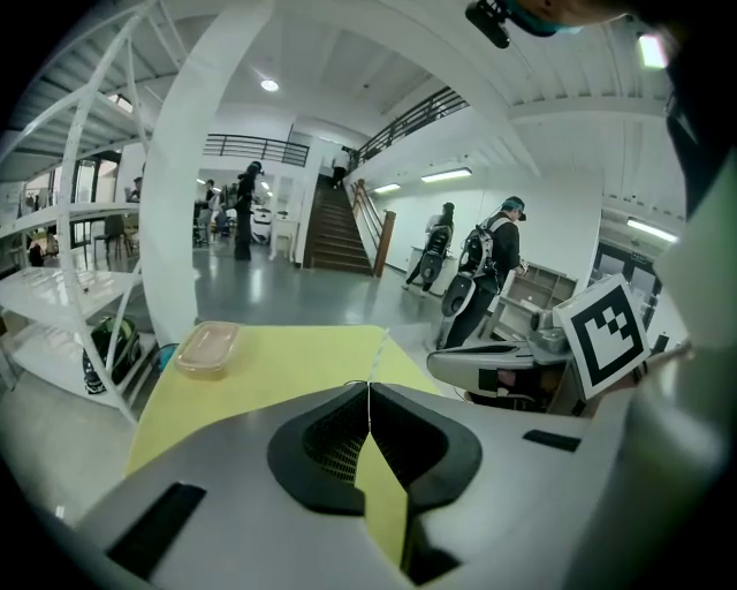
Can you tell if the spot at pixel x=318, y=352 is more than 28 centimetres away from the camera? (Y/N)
Y

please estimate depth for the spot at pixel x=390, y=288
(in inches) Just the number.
111.4

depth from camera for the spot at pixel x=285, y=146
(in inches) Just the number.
185.7

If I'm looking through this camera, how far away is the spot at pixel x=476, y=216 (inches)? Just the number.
106.2

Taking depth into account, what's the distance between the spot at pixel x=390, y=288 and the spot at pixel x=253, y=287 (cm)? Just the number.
197.5

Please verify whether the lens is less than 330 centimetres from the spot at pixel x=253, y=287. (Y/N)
Y

